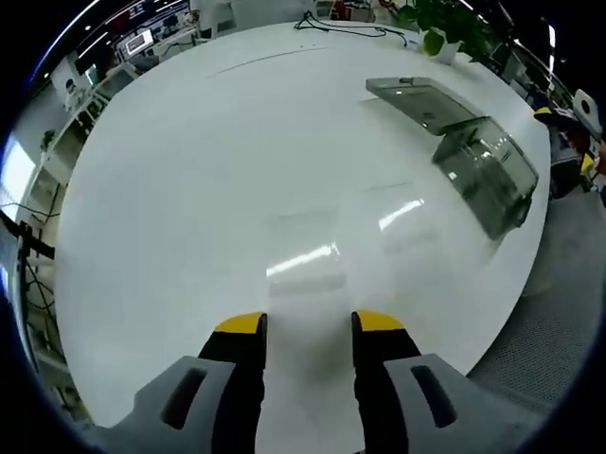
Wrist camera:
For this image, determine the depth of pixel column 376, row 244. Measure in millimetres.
142 millimetres
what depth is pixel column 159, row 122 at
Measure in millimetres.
225 millimetres
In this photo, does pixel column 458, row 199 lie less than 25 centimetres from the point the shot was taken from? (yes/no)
yes
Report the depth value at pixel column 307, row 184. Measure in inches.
6 inches
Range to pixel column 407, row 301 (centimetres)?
12 centimetres
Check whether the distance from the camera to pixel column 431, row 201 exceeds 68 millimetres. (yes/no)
yes
